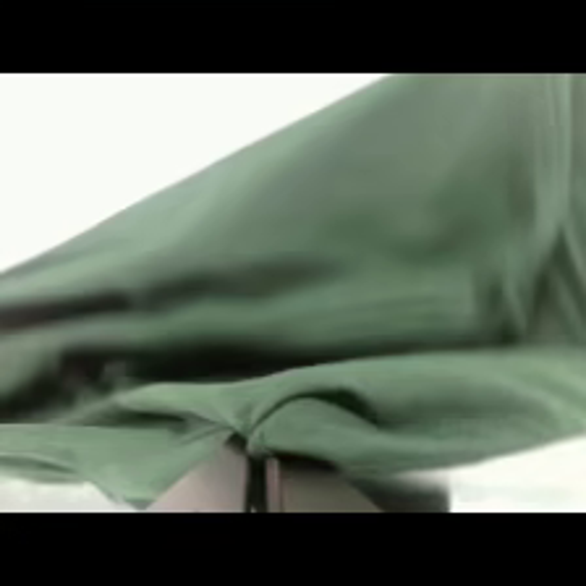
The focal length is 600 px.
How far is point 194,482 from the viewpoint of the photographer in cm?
14.7

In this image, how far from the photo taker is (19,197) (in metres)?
0.487

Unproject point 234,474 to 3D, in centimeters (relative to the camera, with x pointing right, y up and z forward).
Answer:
(-0.5, -3.8, 15.1)

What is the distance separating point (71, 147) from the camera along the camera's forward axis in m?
0.458

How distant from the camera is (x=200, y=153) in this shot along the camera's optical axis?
0.390 m

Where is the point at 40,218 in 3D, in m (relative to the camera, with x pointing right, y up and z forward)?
(-0.168, 0.084, 0.471)

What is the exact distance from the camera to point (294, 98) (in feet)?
1.157

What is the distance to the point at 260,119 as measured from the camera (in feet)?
1.199

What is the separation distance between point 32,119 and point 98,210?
0.115 metres

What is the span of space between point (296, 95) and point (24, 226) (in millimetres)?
252

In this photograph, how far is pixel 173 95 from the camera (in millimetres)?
404

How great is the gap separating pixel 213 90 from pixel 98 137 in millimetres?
106

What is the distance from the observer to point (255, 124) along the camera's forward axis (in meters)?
0.367

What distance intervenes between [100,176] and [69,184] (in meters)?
0.034

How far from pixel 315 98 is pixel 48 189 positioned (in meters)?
0.234

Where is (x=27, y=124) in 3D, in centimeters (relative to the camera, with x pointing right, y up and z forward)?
(-18.4, 16.4, 48.8)

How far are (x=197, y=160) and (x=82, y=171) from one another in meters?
0.109

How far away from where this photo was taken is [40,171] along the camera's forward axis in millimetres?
476
